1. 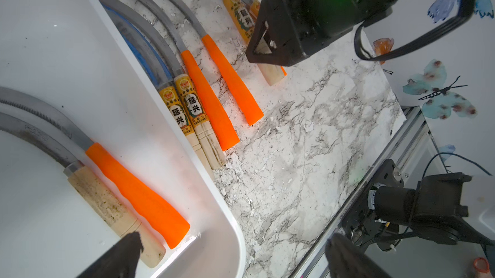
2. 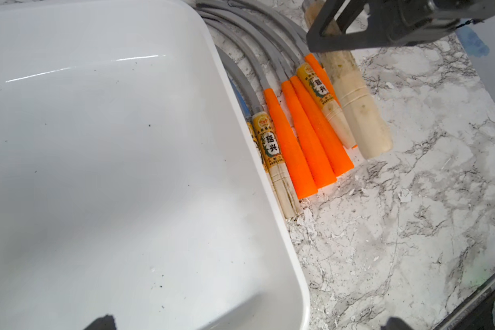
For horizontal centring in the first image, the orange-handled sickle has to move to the right.
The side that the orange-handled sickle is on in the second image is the right.
